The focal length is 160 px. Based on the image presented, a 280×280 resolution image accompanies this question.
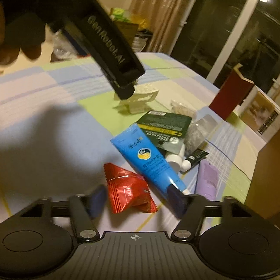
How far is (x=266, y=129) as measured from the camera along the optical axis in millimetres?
457

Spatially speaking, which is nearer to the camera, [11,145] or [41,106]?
[11,145]

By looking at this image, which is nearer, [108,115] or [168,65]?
[108,115]

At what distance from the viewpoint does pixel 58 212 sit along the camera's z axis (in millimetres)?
73

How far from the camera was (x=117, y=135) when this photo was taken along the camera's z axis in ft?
0.761

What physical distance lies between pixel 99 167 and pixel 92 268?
161mm

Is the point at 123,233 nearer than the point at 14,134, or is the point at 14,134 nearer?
the point at 123,233

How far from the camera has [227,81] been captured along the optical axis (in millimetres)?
383

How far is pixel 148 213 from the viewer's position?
0.562 feet

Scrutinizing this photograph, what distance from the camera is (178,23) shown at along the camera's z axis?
4.622ft

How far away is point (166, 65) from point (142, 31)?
1043mm

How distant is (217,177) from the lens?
9.22 inches

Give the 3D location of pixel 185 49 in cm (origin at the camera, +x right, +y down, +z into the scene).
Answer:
(55.8, -112.1, 169.8)

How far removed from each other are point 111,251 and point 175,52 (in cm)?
212.0

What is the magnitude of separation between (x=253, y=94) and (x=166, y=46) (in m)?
1.419

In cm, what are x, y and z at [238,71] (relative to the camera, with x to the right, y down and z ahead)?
(28.6, -20.1, 37.2)

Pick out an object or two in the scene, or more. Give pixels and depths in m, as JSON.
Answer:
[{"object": "red snack packet", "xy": [128, 191], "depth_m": 0.140}, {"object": "blue tube", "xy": [148, 159], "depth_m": 0.202}]

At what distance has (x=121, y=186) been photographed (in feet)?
0.467
